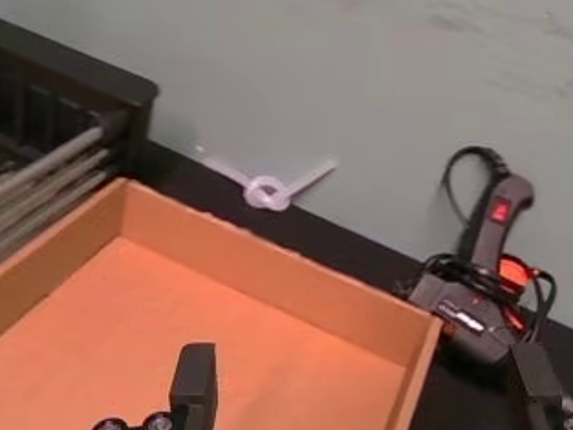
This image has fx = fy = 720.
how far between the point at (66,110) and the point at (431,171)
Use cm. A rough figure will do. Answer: Close to 22 centimetres.
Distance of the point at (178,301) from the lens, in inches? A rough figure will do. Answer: Roughly 16 inches.
